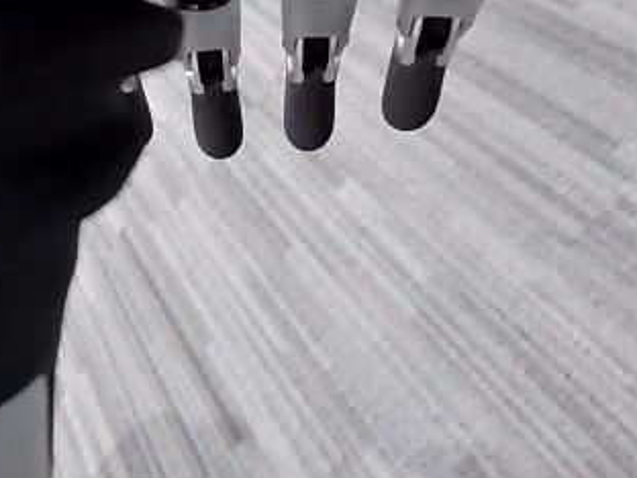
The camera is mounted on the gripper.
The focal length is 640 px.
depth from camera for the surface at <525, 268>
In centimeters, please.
~66.8 centimetres
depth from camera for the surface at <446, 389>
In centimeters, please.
~66.5 centimetres
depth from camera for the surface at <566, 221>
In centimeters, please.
~66.4 centimetres
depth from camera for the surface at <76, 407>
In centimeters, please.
~95.0 centimetres
